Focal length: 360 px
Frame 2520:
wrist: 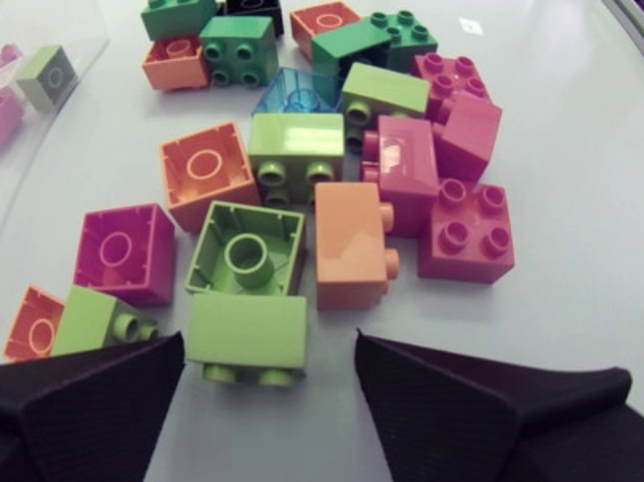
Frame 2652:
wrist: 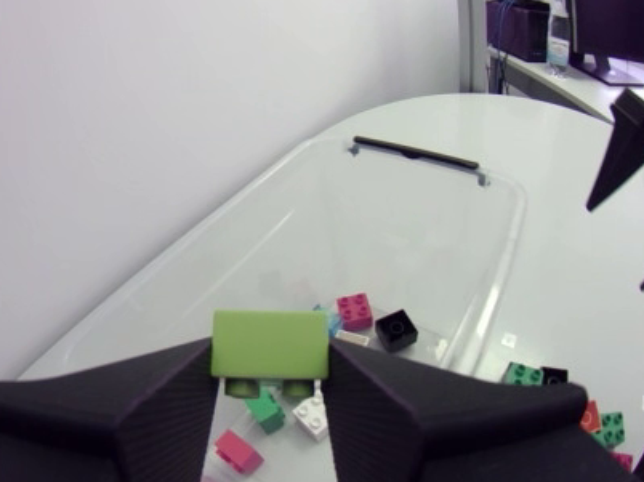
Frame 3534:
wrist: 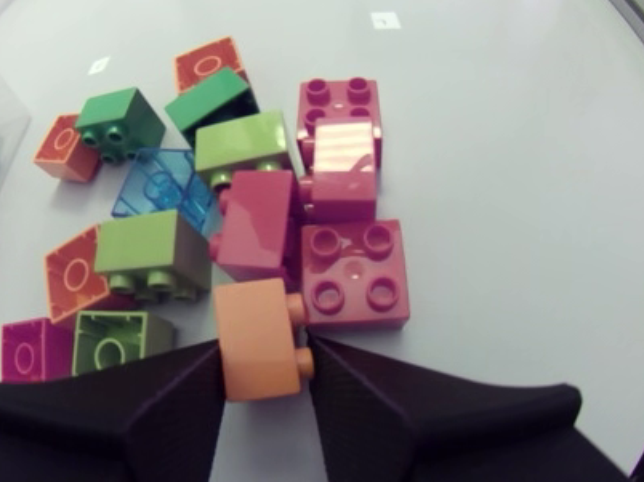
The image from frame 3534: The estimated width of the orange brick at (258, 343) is 21 millimetres.
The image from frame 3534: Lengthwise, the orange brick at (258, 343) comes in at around 32 millimetres.
